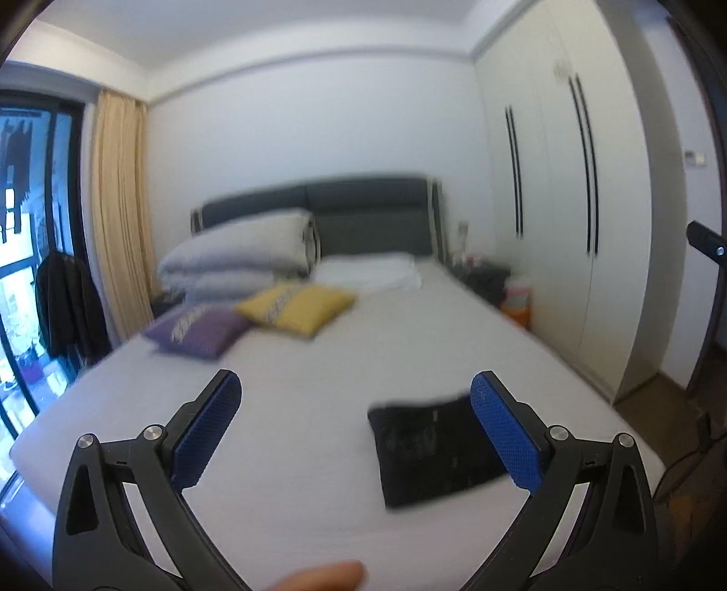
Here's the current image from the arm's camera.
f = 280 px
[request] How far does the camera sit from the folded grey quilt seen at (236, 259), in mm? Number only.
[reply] 1556
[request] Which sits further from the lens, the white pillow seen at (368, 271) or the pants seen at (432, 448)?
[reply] white pillow
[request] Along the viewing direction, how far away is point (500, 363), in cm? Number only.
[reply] 78.7
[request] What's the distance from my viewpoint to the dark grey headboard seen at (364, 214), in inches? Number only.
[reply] 84.0
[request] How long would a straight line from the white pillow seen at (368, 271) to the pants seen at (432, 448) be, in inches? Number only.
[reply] 57.2
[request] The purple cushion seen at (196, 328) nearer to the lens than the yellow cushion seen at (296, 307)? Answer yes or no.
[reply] yes
